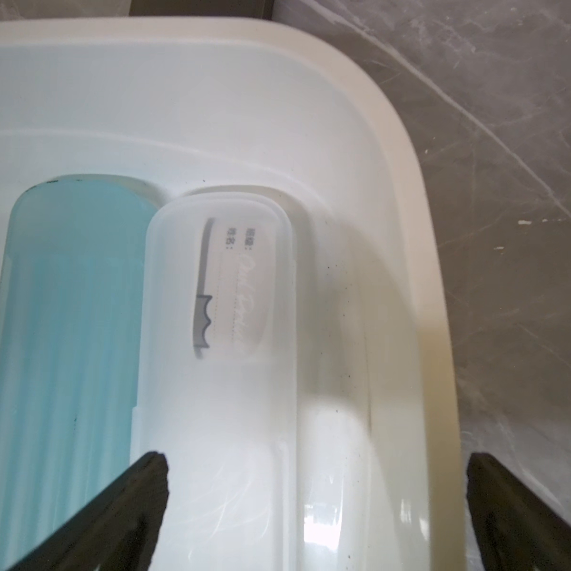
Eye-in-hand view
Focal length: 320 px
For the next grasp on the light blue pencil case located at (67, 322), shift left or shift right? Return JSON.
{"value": "left"}
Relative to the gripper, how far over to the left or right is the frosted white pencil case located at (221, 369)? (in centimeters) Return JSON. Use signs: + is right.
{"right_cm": -4.0}
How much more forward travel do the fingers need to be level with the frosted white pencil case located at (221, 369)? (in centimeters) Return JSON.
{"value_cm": 5.6}
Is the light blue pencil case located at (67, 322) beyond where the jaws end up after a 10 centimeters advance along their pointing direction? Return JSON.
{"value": false}
